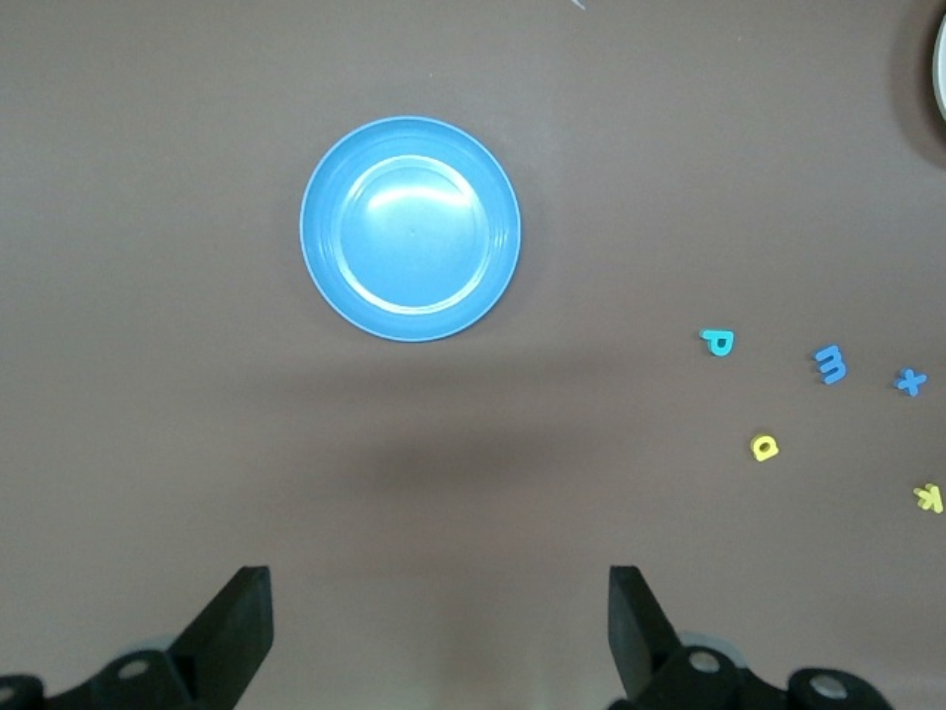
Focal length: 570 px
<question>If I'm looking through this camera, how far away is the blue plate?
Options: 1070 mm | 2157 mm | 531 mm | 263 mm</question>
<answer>531 mm</answer>
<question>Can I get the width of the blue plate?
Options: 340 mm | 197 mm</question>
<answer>197 mm</answer>
